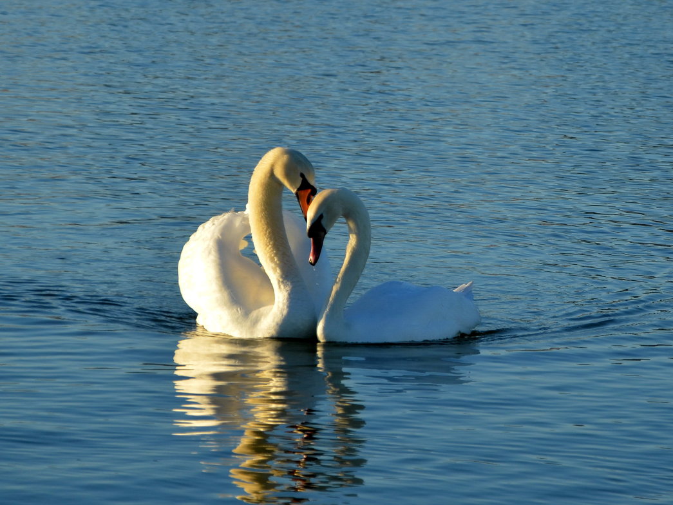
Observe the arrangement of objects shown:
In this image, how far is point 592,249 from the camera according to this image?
84.5ft

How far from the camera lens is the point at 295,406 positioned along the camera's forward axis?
16.6 meters

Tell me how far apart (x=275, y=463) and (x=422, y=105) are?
27.6 meters

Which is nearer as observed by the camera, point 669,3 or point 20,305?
point 20,305

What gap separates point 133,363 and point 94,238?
704 cm

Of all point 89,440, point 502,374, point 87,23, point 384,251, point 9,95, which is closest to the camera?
point 89,440

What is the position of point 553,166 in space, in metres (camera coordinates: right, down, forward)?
(2.81, -1.11, 33.89)

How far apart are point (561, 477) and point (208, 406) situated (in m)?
3.02

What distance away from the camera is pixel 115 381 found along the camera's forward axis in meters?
17.3

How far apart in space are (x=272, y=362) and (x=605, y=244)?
26.3ft

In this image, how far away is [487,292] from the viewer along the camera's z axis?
2307cm

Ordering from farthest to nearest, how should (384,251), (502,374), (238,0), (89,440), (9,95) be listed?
1. (238,0)
2. (9,95)
3. (384,251)
4. (502,374)
5. (89,440)

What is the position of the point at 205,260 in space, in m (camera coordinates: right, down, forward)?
(-1.03, 0.06, 20.57)

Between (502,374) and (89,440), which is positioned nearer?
(89,440)

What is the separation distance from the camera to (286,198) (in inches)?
1245

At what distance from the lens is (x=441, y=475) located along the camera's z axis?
46.4 ft

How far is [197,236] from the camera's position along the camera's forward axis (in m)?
21.4

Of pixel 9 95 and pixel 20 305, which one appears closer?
pixel 20 305

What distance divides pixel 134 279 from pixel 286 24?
118 ft

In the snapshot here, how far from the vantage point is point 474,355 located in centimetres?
1941

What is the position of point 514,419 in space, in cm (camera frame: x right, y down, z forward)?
(110, 103, 1621)

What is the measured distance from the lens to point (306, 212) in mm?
20421

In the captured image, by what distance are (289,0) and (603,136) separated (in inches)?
1182
